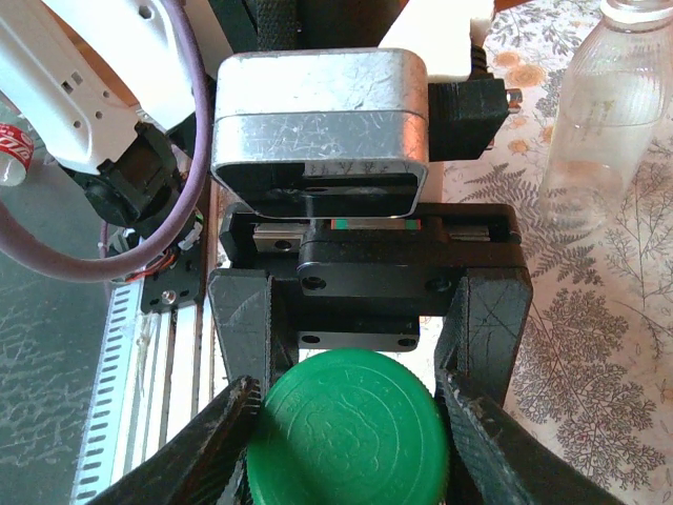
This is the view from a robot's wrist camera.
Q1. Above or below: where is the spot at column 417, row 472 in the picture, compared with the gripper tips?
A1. below

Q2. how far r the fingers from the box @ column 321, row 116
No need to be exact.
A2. approximately 6 centimeters

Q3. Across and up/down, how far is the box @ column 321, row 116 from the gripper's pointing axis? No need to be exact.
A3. 1 centimeter left, then 6 centimeters up

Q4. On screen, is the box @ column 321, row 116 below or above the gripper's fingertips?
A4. above

